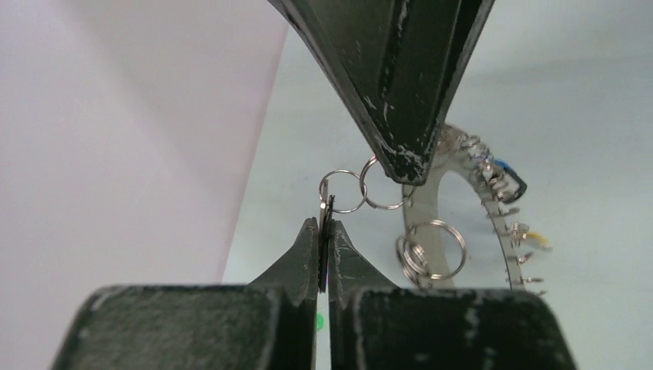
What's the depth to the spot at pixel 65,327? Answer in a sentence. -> Seen from the camera, the spot at pixel 65,327 lies at a depth of 53.9 cm.
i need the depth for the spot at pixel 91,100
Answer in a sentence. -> The spot at pixel 91,100 sits 52.1 cm from the camera.
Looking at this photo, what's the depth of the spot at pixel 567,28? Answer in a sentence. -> The spot at pixel 567,28 has a depth from the camera of 31.3 cm.
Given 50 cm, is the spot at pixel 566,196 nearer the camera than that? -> yes
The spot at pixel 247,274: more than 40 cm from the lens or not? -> yes
